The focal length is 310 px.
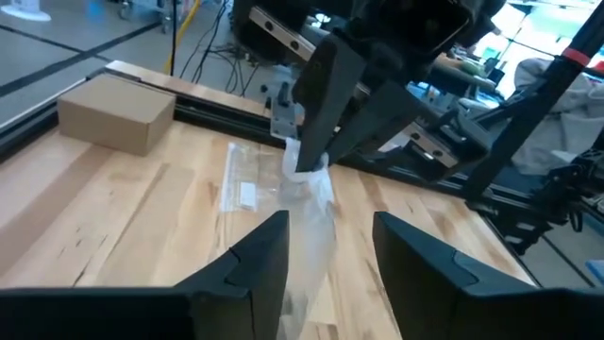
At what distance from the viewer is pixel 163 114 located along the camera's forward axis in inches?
16.95

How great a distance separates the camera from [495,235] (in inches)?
22.31

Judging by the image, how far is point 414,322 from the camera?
0.247 feet

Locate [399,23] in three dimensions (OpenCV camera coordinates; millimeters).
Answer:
(56, -88, 179)

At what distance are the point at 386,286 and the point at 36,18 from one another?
11.831 feet

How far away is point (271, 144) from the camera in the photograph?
0.542 m

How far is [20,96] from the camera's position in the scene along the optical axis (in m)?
1.642

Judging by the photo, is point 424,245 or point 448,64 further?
point 448,64

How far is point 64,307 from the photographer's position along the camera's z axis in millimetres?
35

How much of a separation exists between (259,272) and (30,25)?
3399mm

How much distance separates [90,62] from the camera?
87.98 inches

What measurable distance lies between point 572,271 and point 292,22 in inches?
108.09

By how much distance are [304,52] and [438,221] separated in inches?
17.46

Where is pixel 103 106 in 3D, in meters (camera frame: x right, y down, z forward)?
(-0.249, -0.083, 0.375)

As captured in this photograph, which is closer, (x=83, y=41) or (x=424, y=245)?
(x=424, y=245)

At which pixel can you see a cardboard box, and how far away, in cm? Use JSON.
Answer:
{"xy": [116, 112], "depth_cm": 37.4}

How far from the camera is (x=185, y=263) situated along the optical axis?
29.5 cm

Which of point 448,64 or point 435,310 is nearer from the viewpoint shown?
point 435,310
